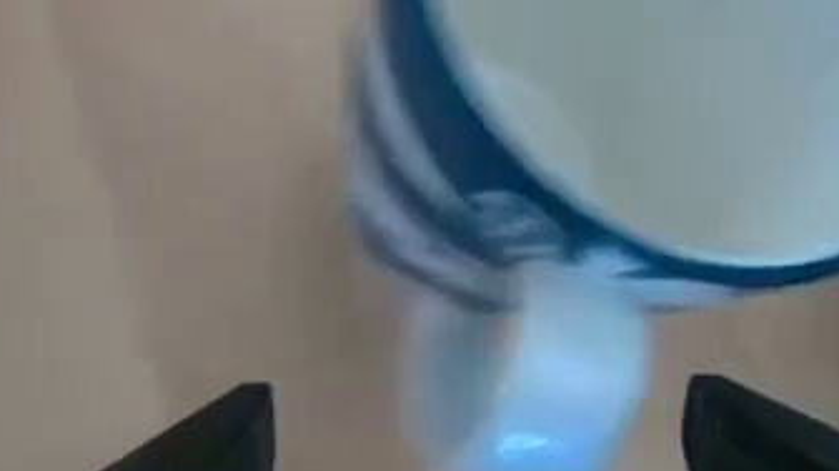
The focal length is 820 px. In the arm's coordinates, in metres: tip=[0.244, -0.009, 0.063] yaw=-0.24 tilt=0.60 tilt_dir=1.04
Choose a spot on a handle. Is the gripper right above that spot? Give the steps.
Handle: pixel (522, 377)
Where the gripper would land: (480, 423)
Gap right in the picture ≈ 0.001 m
Gap up in the picture ≈ 0.005 m
Picture right, in the arm's axes = (cos(yaw), sin(yaw)) = (cos(-0.24), sin(-0.24)) = (0.971, -0.238)
Picture up, in the arm's axes = (-sin(yaw), cos(yaw)) = (0.238, 0.971)
Move = gap right × picture right + gap up × picture up = 0.001 × (0.971, -0.238) + 0.005 × (0.238, 0.971) = (0.002, 0.005) m
New position = tip + move = (0.244, -0.009) + (0.002, 0.005) = (0.246, -0.004) m
Distance to move = √(0.002² + 0.005²) = 0.005 m
Lined up (within 0.02 m)? 0.005 < 0.02, so yes
